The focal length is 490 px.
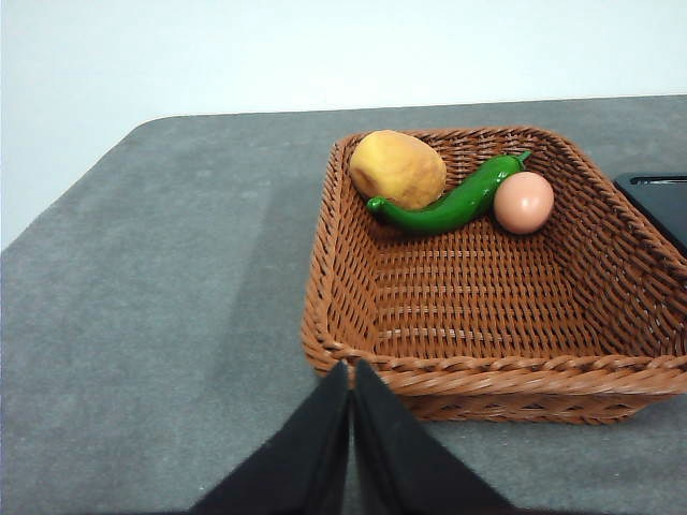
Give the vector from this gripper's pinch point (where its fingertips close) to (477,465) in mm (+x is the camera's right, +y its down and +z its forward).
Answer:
(58, 67, 106)

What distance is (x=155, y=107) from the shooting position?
691 millimetres

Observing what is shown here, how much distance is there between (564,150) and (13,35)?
2.234 ft

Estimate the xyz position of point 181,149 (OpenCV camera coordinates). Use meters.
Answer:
(-0.207, -0.132, 0.596)

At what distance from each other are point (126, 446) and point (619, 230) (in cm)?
30.0

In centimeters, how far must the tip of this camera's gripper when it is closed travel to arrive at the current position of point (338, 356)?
8.5

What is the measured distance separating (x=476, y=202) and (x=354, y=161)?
0.101 metres

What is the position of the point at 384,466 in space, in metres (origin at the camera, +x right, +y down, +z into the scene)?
(0.005, 0.033, 0.078)

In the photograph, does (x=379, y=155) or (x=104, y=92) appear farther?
(x=104, y=92)

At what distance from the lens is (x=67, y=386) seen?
0.910 feet

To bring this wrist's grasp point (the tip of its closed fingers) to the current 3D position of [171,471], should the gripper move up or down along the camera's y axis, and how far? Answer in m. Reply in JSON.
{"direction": "down", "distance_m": 0.071}

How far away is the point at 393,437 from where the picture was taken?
85 millimetres

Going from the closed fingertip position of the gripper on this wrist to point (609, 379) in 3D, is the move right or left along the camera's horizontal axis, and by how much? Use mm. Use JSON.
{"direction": "right", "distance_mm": 99}

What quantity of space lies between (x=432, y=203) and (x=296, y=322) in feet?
0.481

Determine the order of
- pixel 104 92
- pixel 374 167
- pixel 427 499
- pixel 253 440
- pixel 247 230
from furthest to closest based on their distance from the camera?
1. pixel 104 92
2. pixel 247 230
3. pixel 374 167
4. pixel 253 440
5. pixel 427 499

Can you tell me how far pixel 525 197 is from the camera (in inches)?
14.09

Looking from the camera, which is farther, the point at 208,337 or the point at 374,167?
the point at 374,167

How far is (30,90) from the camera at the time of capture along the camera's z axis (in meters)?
0.663

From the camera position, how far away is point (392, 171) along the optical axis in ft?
1.139

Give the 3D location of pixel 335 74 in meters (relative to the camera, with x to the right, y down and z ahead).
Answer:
(-0.023, -0.257, 0.684)

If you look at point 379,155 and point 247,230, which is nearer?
point 379,155

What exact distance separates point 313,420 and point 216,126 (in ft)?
2.103

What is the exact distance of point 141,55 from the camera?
654mm

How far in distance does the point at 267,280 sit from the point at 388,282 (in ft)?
0.293

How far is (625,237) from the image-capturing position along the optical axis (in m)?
0.290

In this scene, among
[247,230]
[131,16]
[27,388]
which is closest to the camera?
[27,388]

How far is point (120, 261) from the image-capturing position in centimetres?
38.6
